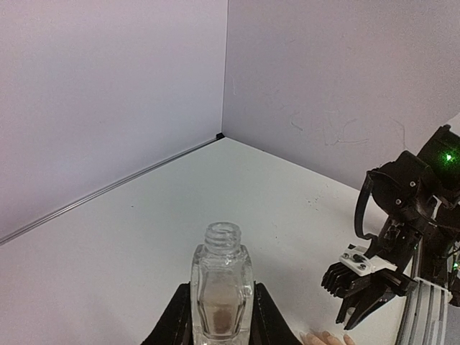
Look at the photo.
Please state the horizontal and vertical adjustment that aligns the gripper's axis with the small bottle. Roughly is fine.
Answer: left 0.00 meters; up 0.02 meters
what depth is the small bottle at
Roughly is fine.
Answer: 0.08 meters
